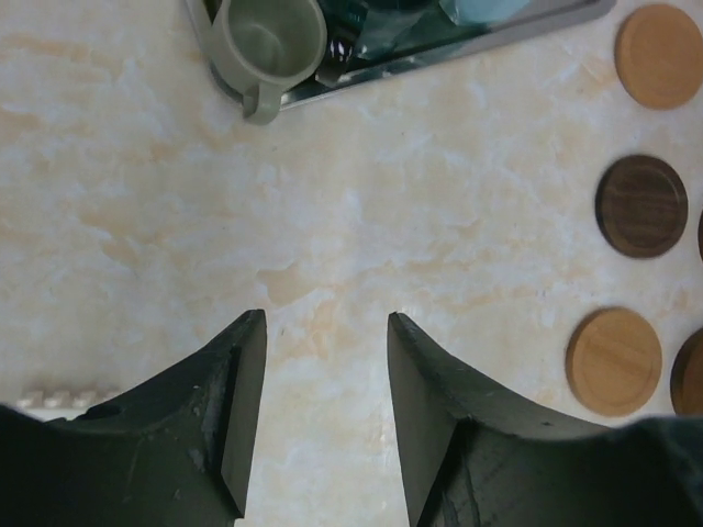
How far is the dark brown coaster at (639, 192) in front of your fingers, counting only the direction they point, in m? Answer in JSON.
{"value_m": 0.222}

Horizontal alignment with the dark brown coaster at (639, 192) requires moving which way, left or right? Answer in JSON.
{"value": "right"}

